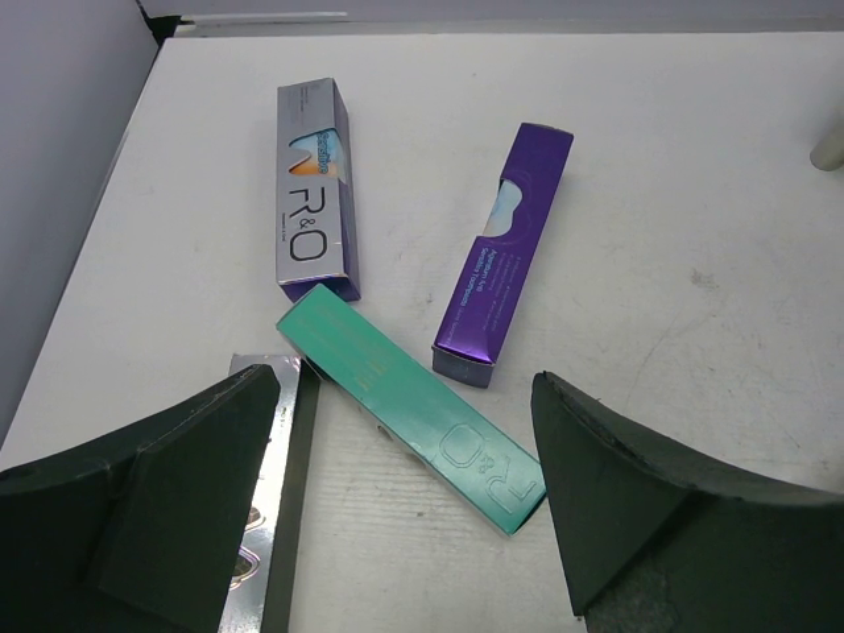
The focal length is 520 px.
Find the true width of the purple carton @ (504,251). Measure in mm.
39 millimeters
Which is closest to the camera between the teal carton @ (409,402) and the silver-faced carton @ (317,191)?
the teal carton
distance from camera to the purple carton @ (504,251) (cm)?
33.2 centimeters
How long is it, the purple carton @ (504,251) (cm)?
19.2 centimeters
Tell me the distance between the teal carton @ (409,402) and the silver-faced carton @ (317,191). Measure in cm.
17.3 centimeters
